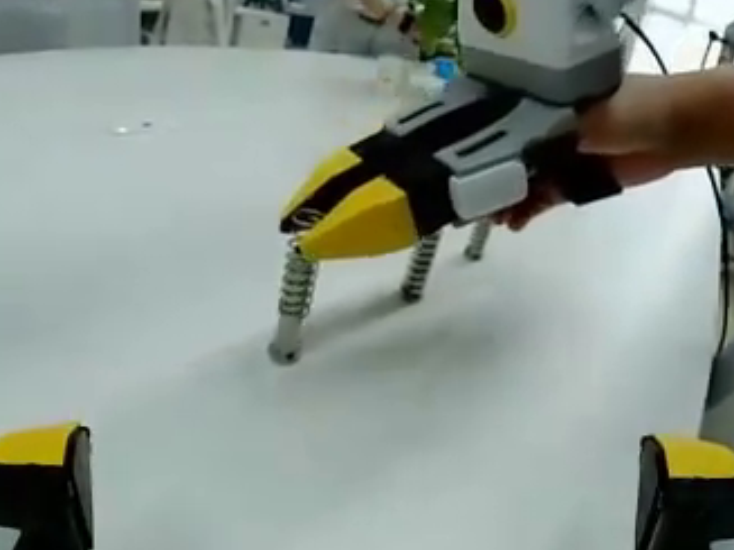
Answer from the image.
Operator: The spring @ 288,310 vs the surface at 528,337, which is nearer the lens?
Robot: The spring @ 288,310
Operator: depth from camera for the surface at 465,167
Robot: 187 millimetres
Operator: So which is further, the surface at 533,99 or the surface at 279,497?
Robot: The surface at 533,99
Operator: Is the surface at 173,252 less than 600 millimetres out from the lens? Return a boolean.
Robot: True
